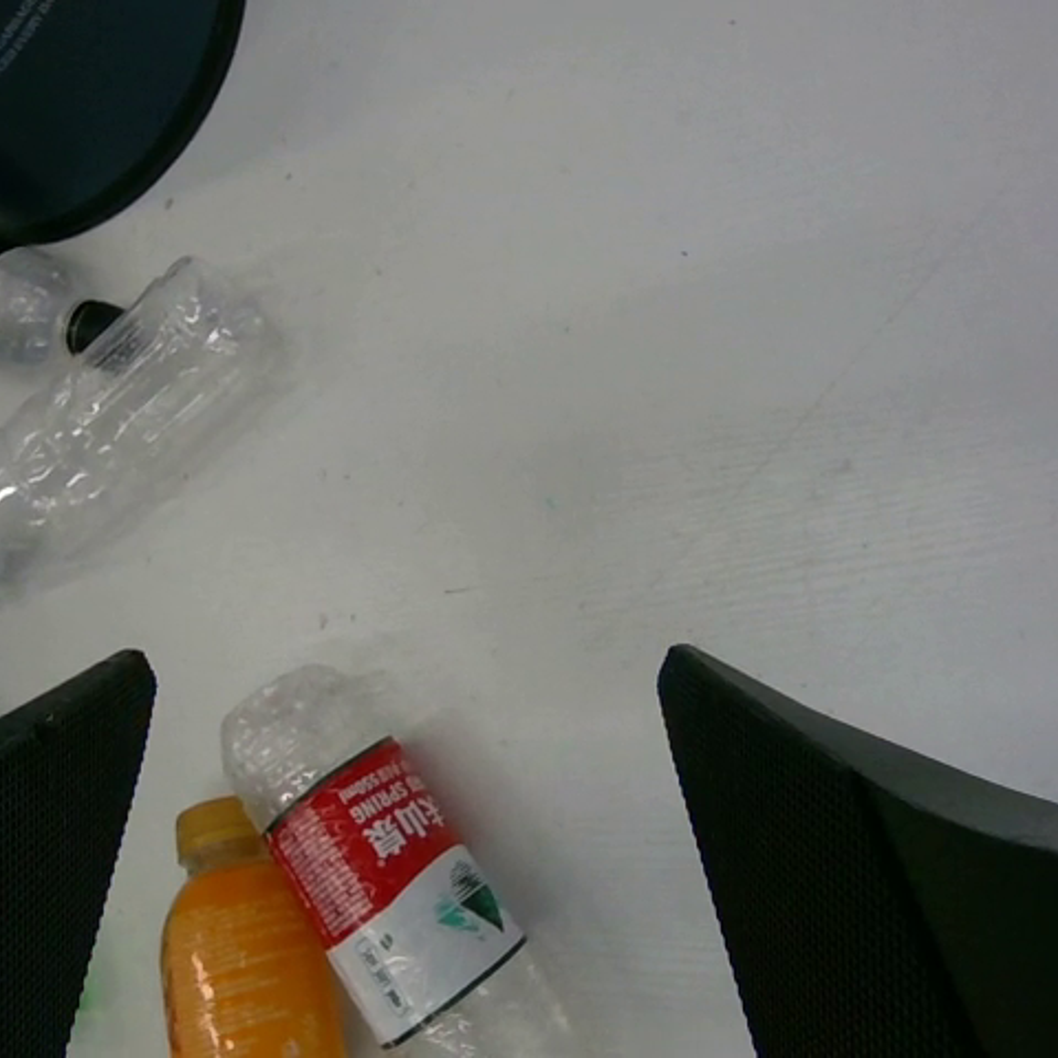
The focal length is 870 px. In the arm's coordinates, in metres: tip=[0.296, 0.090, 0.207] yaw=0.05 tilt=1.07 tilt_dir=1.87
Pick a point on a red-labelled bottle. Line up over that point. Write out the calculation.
Red-labelled bottle: at (375, 871)
Spot straight below the gripper: (628, 657)
Offset right in the picture: about -0.075 m
Offset up in the picture: about -0.071 m
Picture right, in the arm's axes = (cos(yaw), sin(yaw)) = (cos(0.05), sin(0.05)) = (0.999, 0.050)
Picture up, in the arm's axes = (-sin(yaw), cos(yaw)) = (-0.050, 0.999)
Move = offset right * picture right + offset up * picture up = -0.075 * (0.999, 0.050) + (-0.071) * (-0.050, 0.999) = (-0.071, -0.075) m
Target = tip + move = (0.296, 0.090) + (-0.071, -0.075) = (0.225, 0.015) m
Length of the move = sqrt((-0.071)^2 + (-0.075)^2) = 0.103 m
Lined up before the move (within 0.02 m)? 0.103 >= 0.02, so no
